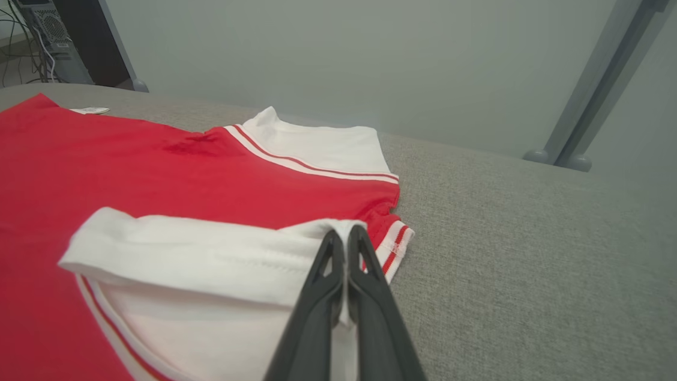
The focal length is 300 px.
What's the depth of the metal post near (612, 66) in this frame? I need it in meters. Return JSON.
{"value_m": 0.435}
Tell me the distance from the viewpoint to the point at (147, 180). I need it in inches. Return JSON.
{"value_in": 8.9}
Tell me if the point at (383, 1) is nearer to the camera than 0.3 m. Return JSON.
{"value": false}
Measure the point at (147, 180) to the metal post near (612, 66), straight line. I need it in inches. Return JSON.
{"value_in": 24.5}
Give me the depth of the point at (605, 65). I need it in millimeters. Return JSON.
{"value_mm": 438}
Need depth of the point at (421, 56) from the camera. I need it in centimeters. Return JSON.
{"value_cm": 51.6}
